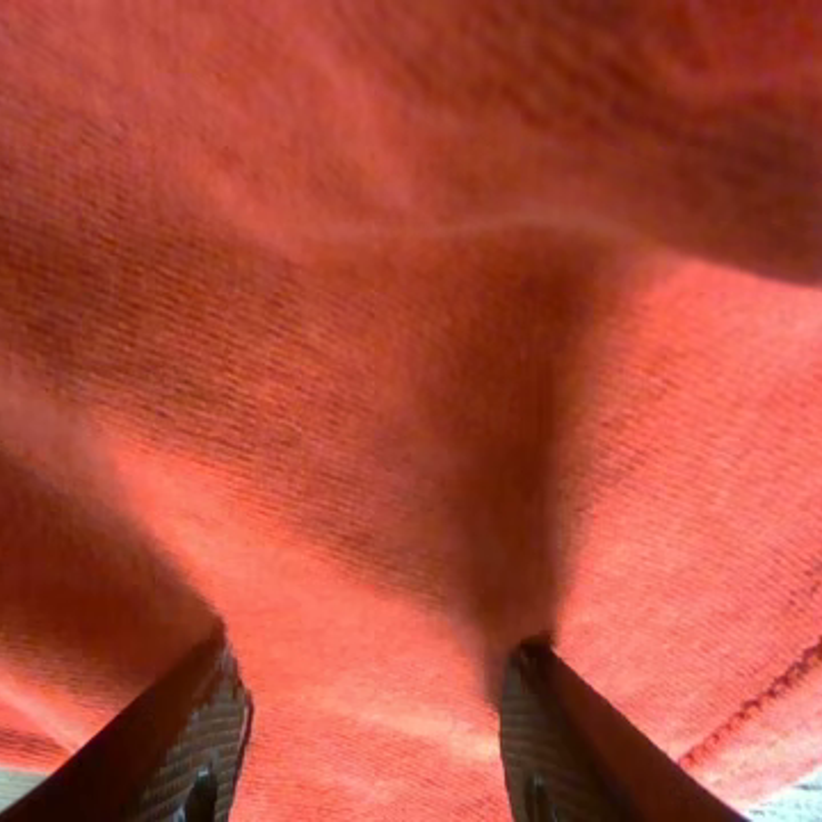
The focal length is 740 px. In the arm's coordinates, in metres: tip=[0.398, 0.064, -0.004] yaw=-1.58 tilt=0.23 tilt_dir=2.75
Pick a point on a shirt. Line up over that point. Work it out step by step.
Shirt: at (375, 297)
Where the gripper would land: (368, 660)
Gap right in the picture ≈ 0.001 m
Gap up in the picture ≈ 0.052 m
Picture right, in the arm's axes = (cos(yaw), sin(yaw)) = (cos(-1.58), sin(-1.58)) = (-0.009, -1.000)
Picture up, in the arm's axes = (-sin(yaw), cos(yaw)) = (1.000, -0.009)
Move = gap right × picture right + gap up × picture up = 0.001 × (-0.009, -1.000) + 0.052 × (1.000, -0.009) = (0.052, -0.001) m
Target = tip + move = (0.398, 0.064) + (0.052, -0.001) = (0.450, 0.063) m
Distance to move = √(0.052² + (-0.001)²) = 0.052 m
Lined up before the move (within 0.02 m)? 0.052 ≥ 0.02, so no
